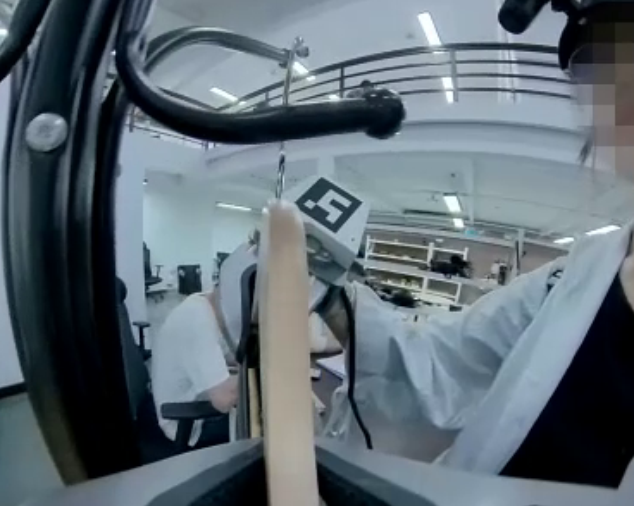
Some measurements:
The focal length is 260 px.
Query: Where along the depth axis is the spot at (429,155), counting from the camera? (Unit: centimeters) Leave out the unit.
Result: 296
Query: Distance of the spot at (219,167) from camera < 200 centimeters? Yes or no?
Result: no
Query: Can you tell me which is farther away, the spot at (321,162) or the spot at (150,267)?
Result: spot at (150,267)
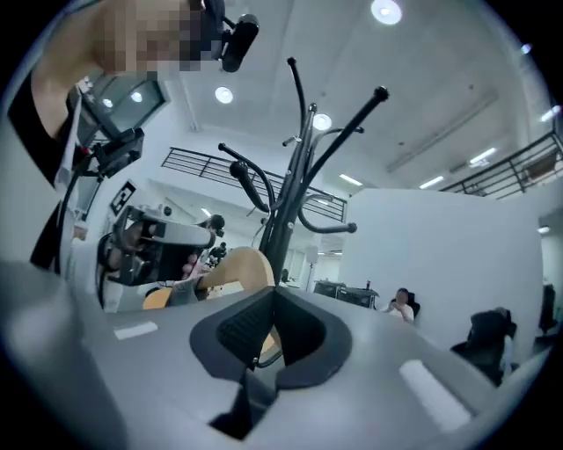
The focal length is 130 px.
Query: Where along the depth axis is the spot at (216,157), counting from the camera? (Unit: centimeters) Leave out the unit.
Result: 390
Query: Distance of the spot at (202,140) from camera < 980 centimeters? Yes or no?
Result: yes
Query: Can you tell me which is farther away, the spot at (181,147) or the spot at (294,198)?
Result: spot at (181,147)
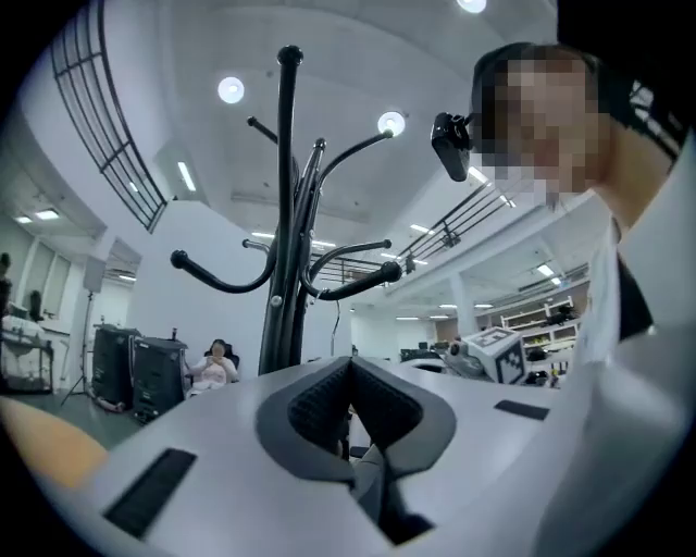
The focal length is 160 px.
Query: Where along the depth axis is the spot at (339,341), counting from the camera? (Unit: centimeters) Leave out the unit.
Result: 268
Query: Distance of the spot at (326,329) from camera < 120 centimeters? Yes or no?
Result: no
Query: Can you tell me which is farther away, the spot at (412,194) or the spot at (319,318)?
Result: spot at (412,194)
